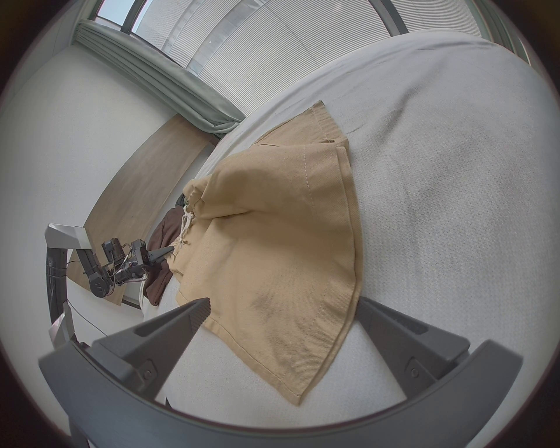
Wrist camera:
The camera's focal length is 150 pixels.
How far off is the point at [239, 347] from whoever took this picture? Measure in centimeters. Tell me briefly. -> The depth of the point at [239, 347] is 11 cm.
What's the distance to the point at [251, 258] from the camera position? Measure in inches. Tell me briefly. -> The distance between the lens and the point at [251, 258] is 6 in.
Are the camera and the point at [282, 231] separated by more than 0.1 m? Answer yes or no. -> yes
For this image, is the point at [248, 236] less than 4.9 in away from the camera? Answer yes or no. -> no
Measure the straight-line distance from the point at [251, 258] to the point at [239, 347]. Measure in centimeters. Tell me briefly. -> The 3D distance between the point at [251, 258] and the point at [239, 347] comes to 9 cm.
